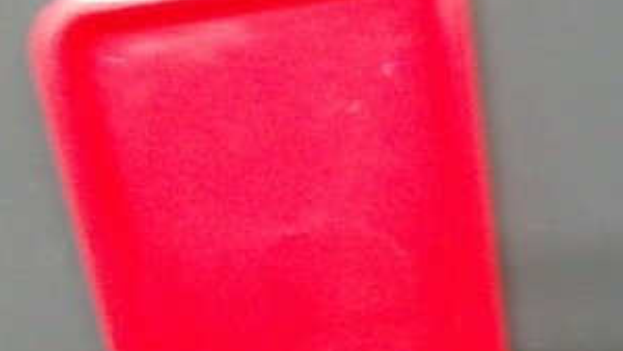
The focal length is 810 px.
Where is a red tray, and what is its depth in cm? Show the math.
Location: (266, 131)
Edges: (81, 244), (486, 186)
Size in the image = sqrt((486 - 81)^2 + (244 - 186)^2) = 409 px
Physical size: about 26.8 cm
Depth = focal length * physical size / size in the image = 810 * 26.8 / 409 = 53.1 cm
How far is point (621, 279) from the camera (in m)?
0.56
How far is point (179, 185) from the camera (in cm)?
54.1
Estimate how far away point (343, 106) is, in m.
0.53
